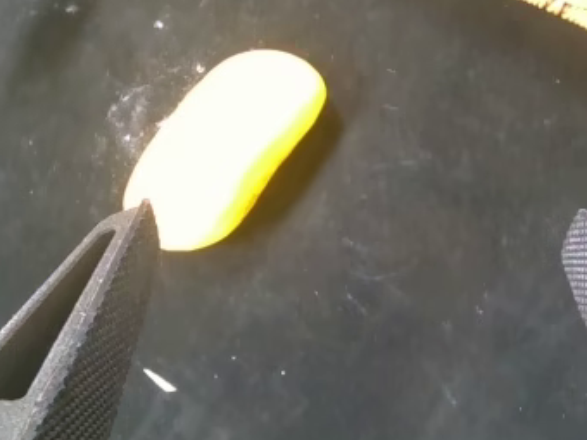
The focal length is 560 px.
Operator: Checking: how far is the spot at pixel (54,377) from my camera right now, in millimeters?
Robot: 89 mm
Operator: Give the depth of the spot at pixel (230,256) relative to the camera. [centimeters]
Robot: 31.2 cm
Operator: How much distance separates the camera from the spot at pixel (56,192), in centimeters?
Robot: 35.1 cm
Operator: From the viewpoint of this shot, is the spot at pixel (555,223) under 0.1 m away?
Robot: no
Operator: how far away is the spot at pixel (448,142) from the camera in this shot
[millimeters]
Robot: 281 mm
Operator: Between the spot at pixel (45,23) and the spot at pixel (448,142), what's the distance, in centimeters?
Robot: 26.1 cm
